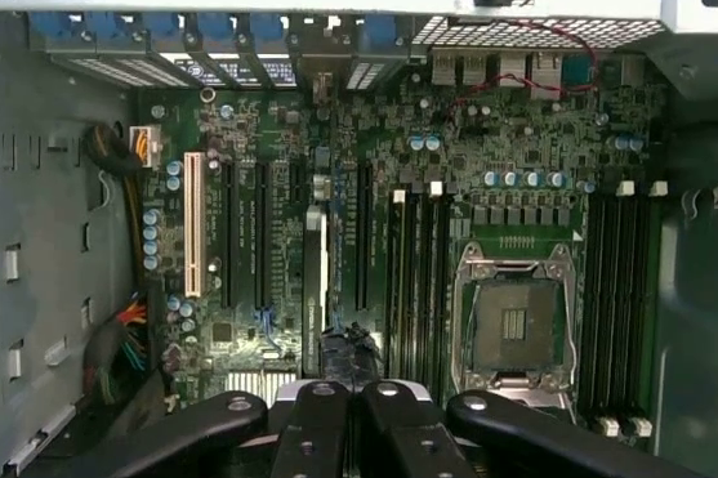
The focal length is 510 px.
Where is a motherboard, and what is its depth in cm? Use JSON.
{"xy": [449, 229], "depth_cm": 30.9}
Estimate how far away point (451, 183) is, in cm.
29.3
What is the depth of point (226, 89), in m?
0.306
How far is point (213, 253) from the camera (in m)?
0.312
